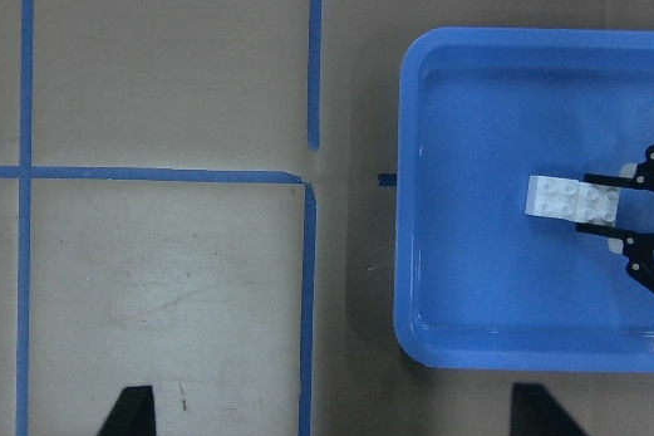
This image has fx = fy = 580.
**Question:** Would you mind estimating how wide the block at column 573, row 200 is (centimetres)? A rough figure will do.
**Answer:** 3

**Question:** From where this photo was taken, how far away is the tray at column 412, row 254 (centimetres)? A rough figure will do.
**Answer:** 45

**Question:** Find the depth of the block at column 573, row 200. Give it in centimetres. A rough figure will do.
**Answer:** 46

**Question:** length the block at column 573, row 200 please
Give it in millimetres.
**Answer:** 69

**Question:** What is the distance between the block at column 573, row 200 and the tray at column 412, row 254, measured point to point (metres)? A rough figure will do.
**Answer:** 0.14

